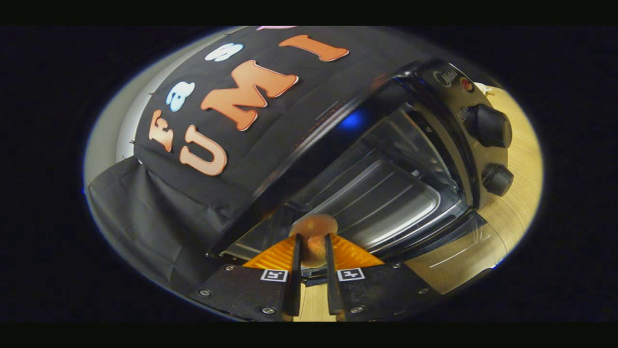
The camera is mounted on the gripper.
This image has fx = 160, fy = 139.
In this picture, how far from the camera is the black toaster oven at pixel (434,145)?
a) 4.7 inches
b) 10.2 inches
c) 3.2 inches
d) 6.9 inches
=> c)
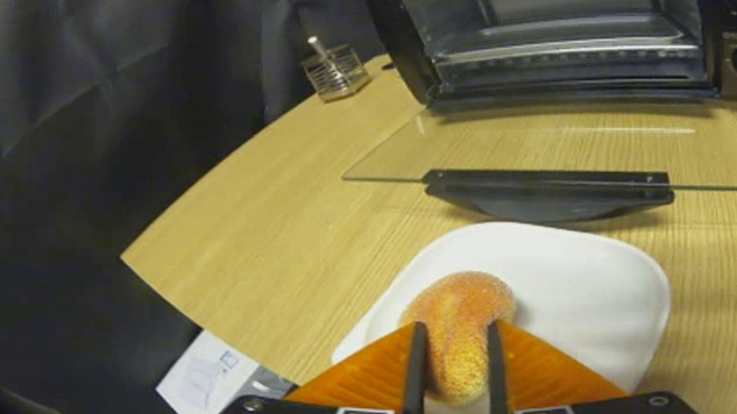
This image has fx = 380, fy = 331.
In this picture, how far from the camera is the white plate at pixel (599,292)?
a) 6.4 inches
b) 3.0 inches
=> a)
